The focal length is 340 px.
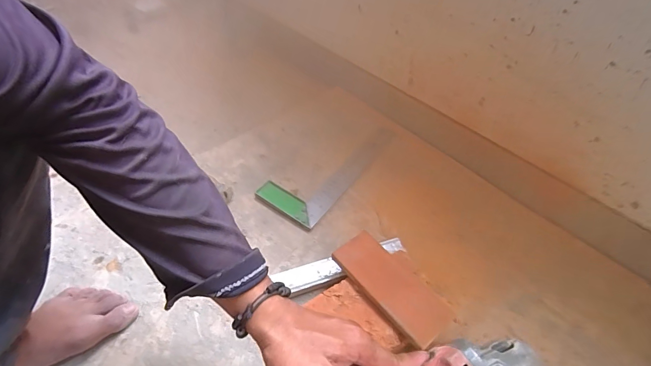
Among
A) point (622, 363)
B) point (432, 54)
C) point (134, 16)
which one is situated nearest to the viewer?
point (622, 363)

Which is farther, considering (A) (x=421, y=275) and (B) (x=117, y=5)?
(B) (x=117, y=5)

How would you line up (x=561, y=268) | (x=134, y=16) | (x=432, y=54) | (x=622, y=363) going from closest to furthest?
(x=622, y=363), (x=561, y=268), (x=432, y=54), (x=134, y=16)

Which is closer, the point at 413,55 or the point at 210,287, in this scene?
the point at 210,287

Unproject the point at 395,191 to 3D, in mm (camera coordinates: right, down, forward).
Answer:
(128, 15, 627)

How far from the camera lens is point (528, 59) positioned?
1.612ft

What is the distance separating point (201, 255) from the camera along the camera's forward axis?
0.268 metres

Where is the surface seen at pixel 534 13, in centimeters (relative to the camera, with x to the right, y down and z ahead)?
(28.0, -22.7, 45.6)

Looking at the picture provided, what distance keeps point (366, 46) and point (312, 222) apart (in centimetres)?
40.8

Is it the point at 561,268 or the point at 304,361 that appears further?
the point at 561,268

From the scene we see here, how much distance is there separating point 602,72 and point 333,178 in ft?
1.391

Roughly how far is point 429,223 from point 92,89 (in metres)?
0.501

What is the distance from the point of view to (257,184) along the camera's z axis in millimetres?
644

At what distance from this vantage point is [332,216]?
0.596m

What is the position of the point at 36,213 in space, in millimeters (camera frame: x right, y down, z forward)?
(-298, 31, 352)

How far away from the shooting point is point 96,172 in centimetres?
25.4

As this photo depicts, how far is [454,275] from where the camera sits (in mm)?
519

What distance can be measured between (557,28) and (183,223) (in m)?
0.510

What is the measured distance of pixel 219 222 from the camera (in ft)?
0.920

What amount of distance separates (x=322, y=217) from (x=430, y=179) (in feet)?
0.723

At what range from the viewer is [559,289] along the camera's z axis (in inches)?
19.94

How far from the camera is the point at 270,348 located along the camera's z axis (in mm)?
265

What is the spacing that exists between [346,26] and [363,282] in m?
0.586
